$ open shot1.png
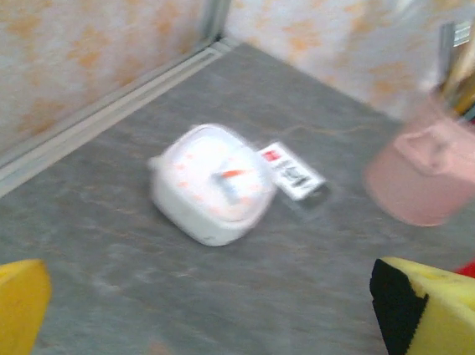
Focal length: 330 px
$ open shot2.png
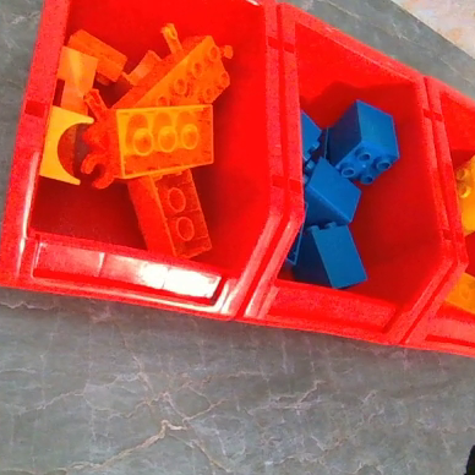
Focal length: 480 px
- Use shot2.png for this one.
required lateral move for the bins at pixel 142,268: left
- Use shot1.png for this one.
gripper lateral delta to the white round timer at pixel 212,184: right: 0.3 cm
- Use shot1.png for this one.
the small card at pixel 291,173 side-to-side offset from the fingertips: right: 8.5 cm
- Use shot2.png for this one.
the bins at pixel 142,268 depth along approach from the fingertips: 14.1 cm
